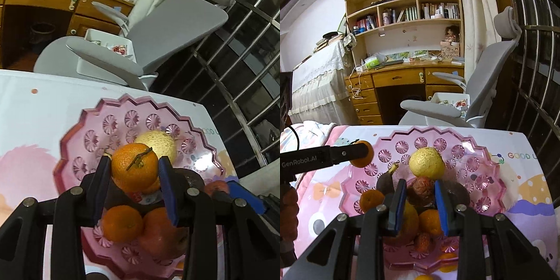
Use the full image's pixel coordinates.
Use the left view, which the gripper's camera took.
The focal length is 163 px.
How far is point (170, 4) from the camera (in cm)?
63.1
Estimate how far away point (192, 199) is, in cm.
7.0
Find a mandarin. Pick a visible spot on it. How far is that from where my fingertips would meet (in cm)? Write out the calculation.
Where the fingertips would meet: pixel (132, 162), depth ≈ 13.1 cm
Mandarin: pixel (134, 171), depth ≈ 11.0 cm
Forward = object depth − fingertip depth = 11.0 − 13.1 = -2.1 cm
Right of the fingertips ≈ 0.2 cm
Down from the fingertips ≈ 0.1 cm
Distance = √(forward² + right² + down²) = √((-2.1)² + 0.2² + 0.1²) = 2.1 cm
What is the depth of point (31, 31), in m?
1.026
